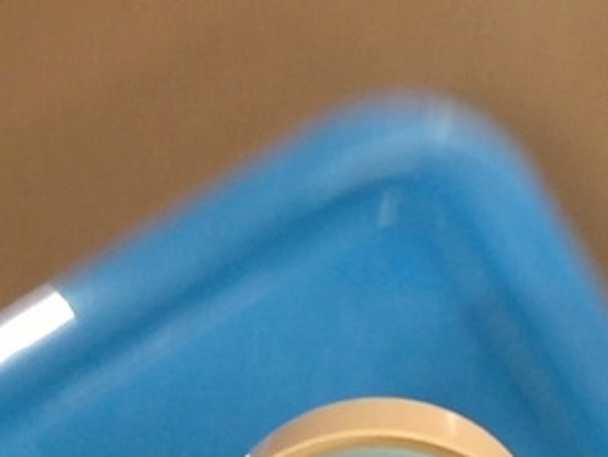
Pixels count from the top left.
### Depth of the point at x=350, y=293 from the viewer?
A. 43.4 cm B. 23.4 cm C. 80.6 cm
B. 23.4 cm

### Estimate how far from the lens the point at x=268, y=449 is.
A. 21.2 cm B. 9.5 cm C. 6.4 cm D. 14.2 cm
D. 14.2 cm

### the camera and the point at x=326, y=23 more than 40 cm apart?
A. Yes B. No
B. No

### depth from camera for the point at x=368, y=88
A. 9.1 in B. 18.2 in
A. 9.1 in

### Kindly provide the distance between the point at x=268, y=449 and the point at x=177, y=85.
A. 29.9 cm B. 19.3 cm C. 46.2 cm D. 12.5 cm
D. 12.5 cm

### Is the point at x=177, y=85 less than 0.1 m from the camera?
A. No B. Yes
A. No

